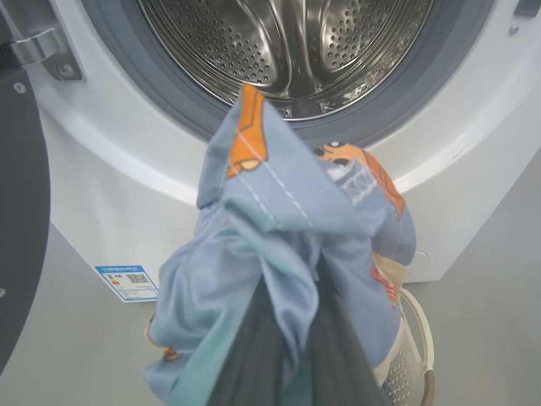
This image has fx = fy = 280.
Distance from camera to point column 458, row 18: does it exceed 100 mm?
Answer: Yes.
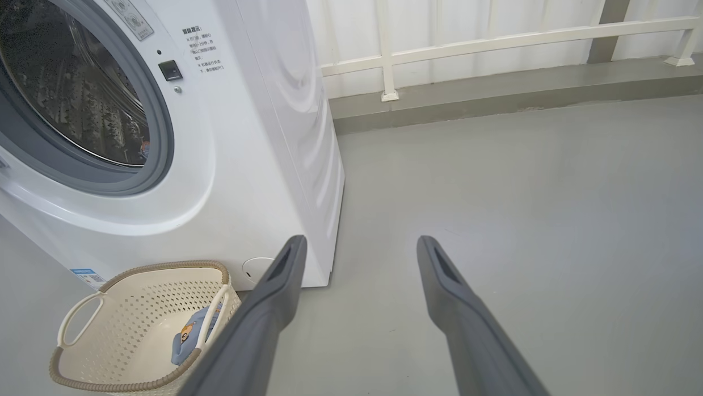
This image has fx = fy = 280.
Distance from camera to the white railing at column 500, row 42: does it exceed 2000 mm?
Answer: No.
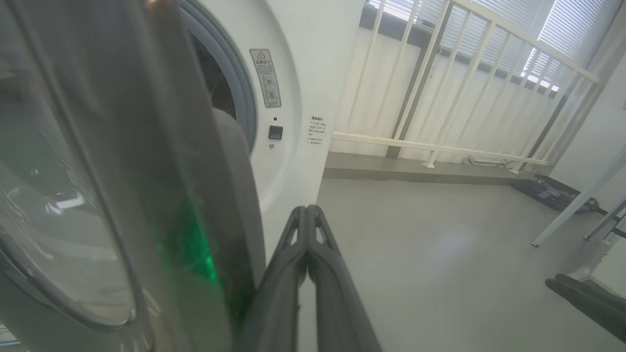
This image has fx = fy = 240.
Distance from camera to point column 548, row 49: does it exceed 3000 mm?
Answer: No.
